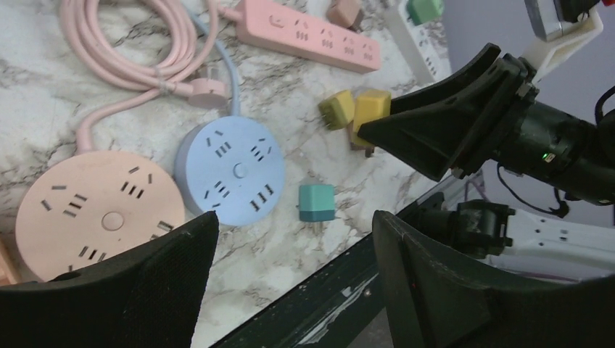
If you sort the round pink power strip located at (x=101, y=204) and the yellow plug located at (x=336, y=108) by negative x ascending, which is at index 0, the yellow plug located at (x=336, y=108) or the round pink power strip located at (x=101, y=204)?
the yellow plug
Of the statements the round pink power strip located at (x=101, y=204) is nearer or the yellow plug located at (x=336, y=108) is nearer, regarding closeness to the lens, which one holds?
the round pink power strip is nearer
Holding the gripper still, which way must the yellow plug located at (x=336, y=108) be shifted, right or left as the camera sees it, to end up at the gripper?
left
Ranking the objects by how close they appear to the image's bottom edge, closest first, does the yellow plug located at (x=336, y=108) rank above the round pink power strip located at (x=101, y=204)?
no
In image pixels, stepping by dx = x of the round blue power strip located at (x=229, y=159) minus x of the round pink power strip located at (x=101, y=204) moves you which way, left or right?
right
